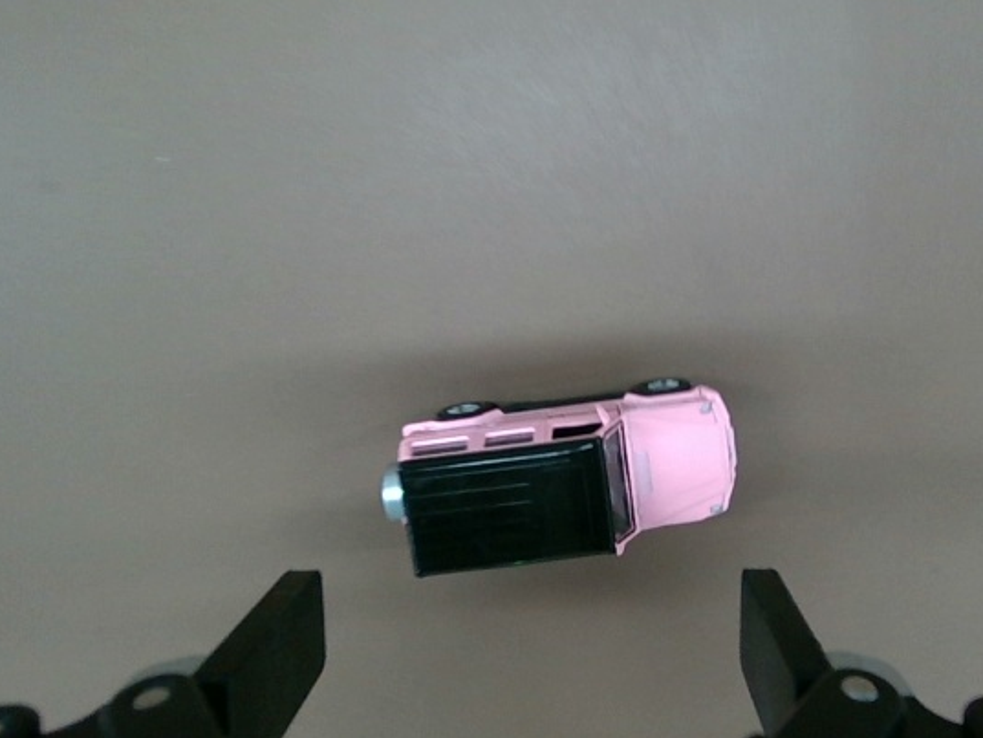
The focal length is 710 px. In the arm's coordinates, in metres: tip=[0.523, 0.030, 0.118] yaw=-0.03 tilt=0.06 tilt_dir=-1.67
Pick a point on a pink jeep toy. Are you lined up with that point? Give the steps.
Pink jeep toy: pixel (513, 484)
Where the gripper would land: (549, 461)
Gap right in the picture ≈ -0.012 m
Gap up in the picture ≈ -0.007 m
Picture right, in the arm's axes = (cos(yaw), sin(yaw)) = (cos(-0.03), sin(-0.03)) = (1.000, -0.030)
Picture up, in the arm's axes = (-sin(yaw), cos(yaw)) = (0.030, 1.000)
Move = gap right × picture right + gap up × picture up = -0.012 × (1.000, -0.030) + (-0.007) × (0.030, 1.000) = (-0.012, -0.007) m
Target = tip + move = (0.523, 0.030) + (-0.012, -0.007) = (0.511, 0.023) m
Length of the move = √((-0.012)² + (-0.007)²) = 0.014 m
Lined up (within 0.02 m)? 0.014 < 0.02, so yes
